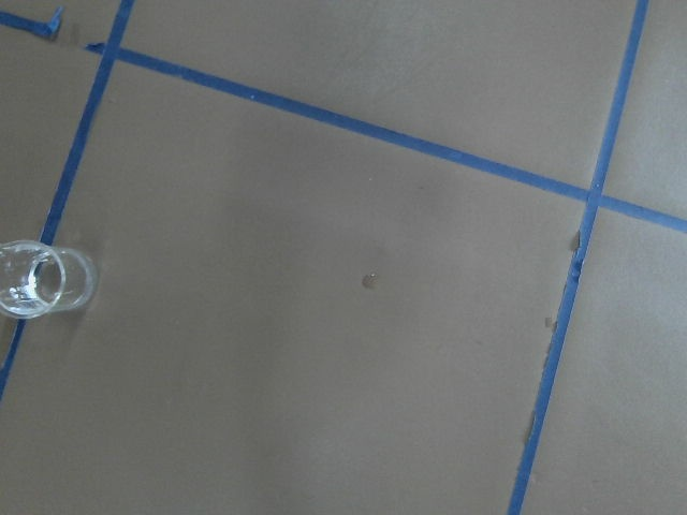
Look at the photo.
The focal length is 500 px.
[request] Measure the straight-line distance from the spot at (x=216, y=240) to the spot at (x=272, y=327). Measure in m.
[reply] That's roughly 0.080 meters.
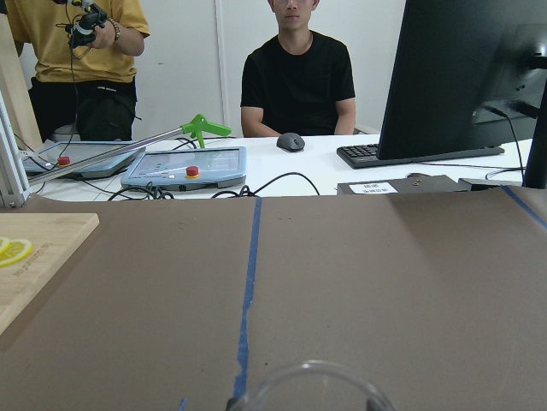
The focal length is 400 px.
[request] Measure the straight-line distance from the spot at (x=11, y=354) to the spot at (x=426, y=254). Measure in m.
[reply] That's roughly 0.453 meters.
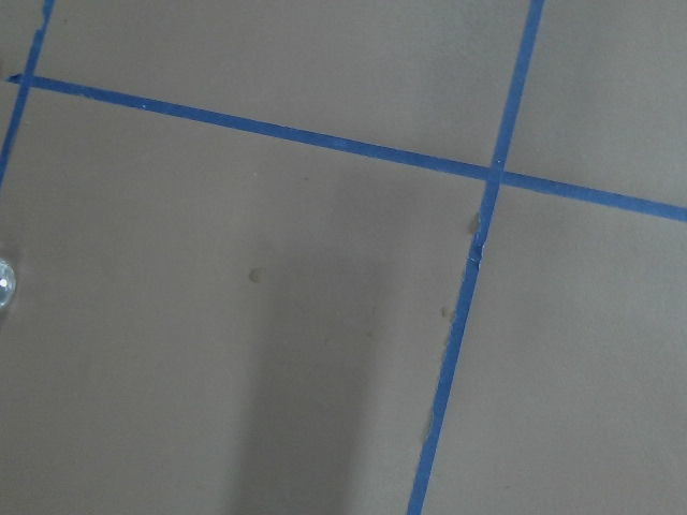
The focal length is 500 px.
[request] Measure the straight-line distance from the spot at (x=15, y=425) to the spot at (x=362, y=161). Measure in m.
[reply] That's roughly 0.356 meters.
